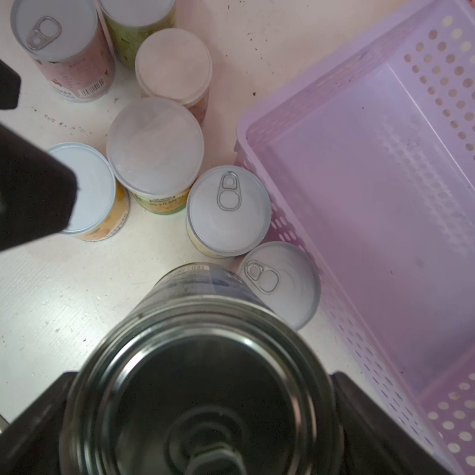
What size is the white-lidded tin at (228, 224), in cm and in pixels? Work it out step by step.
Physical span ≈ 7.6 cm
Edge pixels: (226, 256), (232, 165)
Span in the image = √((232 − 226)² + (256 − 165)²) = 91 px
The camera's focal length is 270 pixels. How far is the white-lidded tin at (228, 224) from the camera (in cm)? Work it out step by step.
Distance from the camera = focal length × physical span ÷ span in the image = 270 × 7.6 ÷ 91 = 22.5 cm
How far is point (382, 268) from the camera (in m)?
0.304
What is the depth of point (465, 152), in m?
0.309
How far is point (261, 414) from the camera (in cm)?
8.5
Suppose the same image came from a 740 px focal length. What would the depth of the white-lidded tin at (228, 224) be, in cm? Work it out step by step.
Distance from the camera = focal length × physical span ÷ span in the image = 740 × 7.6 ÷ 91 = 61.8 cm
